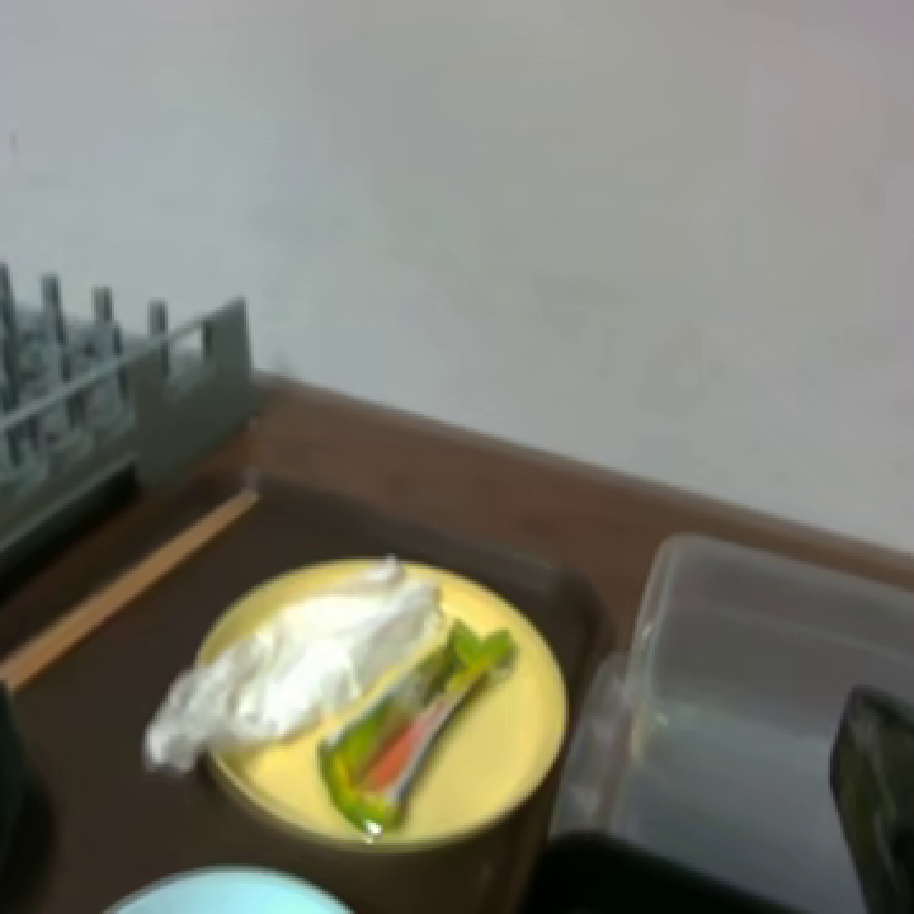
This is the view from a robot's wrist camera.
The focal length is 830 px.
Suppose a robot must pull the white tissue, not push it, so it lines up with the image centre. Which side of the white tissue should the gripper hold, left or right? Right.
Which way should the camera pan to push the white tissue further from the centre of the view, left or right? Right.
